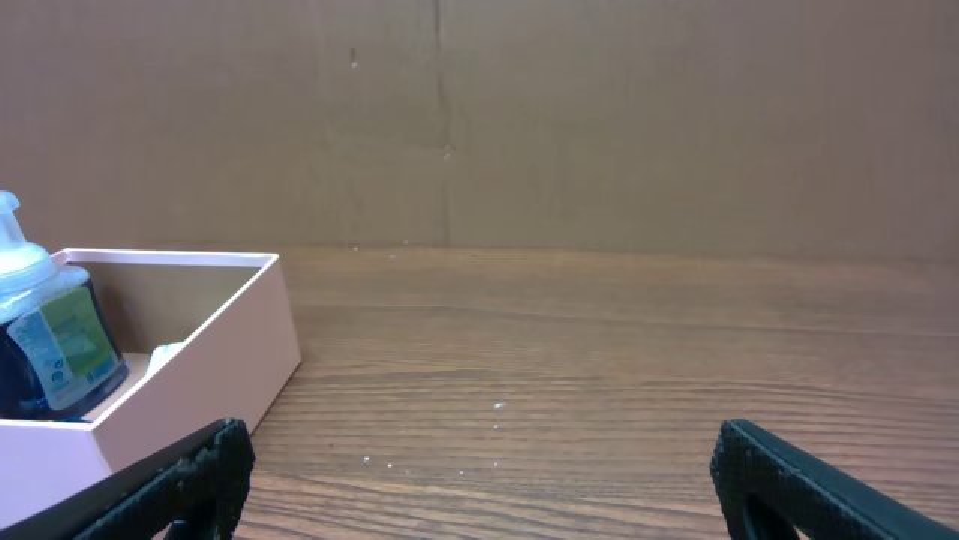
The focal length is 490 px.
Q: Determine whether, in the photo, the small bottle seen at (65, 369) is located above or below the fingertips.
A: above
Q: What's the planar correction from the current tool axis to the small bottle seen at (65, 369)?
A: left 29.9cm, down 14.1cm
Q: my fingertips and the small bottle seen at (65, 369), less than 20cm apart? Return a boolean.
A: false
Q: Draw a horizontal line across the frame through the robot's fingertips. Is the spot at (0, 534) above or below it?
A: below
